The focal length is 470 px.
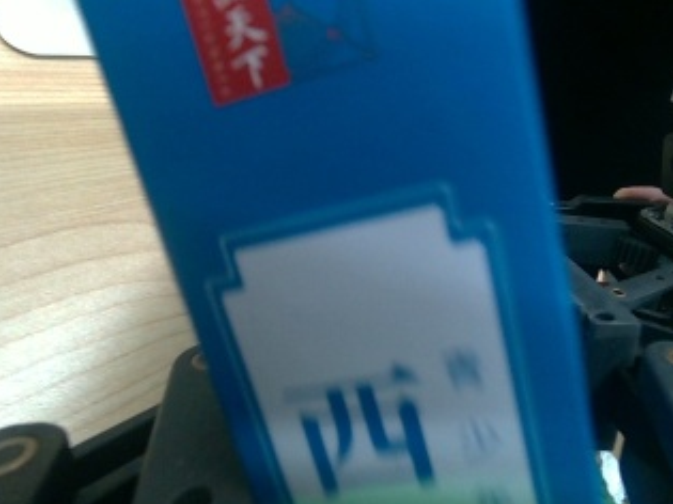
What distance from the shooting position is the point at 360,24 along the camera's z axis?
1.68 inches

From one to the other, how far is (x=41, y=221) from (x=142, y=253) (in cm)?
3.4

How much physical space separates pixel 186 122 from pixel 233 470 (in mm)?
39

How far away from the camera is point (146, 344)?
6.52 inches

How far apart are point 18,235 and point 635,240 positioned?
239mm

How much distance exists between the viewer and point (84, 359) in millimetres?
153

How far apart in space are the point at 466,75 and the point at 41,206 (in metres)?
0.17

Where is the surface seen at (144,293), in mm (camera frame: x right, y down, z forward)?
(-70, 15, 175)

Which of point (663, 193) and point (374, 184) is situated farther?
point (663, 193)

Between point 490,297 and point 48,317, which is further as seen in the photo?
point 48,317

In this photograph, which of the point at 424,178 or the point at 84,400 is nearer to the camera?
the point at 424,178

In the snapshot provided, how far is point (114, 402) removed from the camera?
151 millimetres

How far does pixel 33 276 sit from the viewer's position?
6.21 inches

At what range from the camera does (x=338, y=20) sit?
0.04 metres

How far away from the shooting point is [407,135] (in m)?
0.04

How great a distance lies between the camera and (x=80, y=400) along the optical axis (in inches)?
5.77

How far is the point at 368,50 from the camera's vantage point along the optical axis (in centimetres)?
4.3

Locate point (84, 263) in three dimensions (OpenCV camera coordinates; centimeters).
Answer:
(-8.8, 0.4, 16.9)

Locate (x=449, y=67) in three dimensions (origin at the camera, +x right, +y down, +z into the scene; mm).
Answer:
(11, -17, 43)

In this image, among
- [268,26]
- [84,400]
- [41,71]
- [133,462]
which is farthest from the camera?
[41,71]

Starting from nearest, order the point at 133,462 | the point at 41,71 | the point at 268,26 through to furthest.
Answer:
the point at 268,26 < the point at 133,462 < the point at 41,71

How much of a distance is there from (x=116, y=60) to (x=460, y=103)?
34mm

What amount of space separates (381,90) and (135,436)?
0.06 metres
